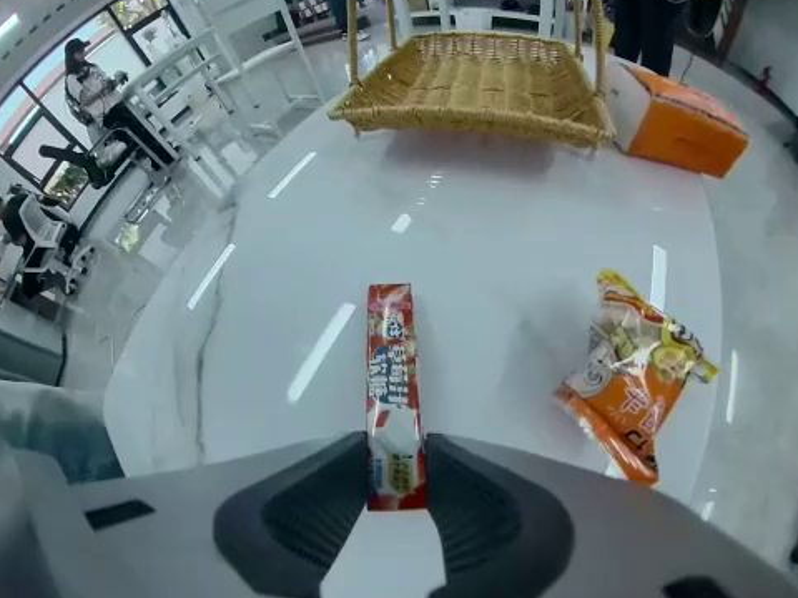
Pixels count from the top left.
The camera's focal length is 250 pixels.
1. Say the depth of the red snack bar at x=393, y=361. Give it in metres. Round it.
0.12 m.
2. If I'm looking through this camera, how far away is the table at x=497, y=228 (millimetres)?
167 mm.
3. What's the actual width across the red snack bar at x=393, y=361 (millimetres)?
24 mm.
